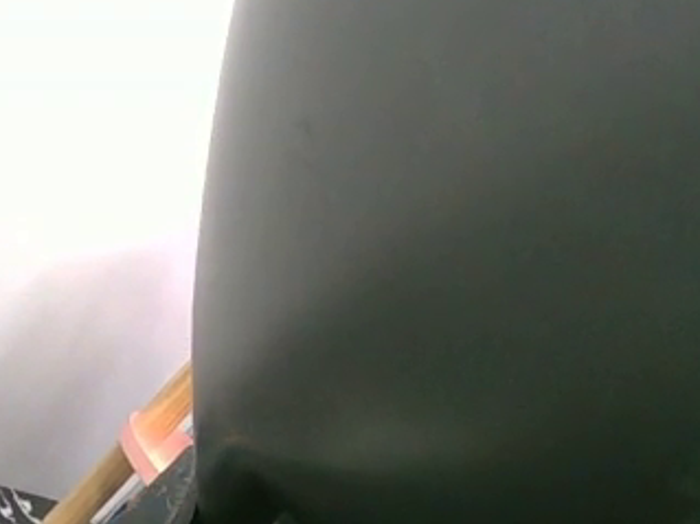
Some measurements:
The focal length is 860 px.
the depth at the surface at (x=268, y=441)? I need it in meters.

about 0.085 meters

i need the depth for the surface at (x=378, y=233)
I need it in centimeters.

about 7.1 centimeters

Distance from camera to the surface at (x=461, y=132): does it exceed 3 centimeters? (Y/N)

Y

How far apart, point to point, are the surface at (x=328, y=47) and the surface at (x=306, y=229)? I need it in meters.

about 0.016 meters

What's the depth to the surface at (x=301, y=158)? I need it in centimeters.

about 7.9 centimeters

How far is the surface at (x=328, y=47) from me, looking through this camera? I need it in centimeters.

about 7.6 centimeters

